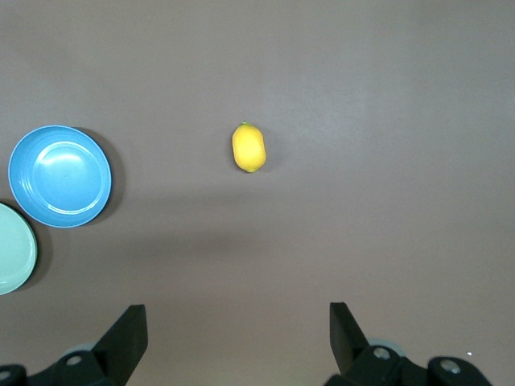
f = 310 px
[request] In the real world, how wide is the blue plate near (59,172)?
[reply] About 194 millimetres
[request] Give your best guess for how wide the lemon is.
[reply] About 56 millimetres
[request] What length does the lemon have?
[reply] About 93 millimetres
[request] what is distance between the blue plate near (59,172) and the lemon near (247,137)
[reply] About 387 millimetres
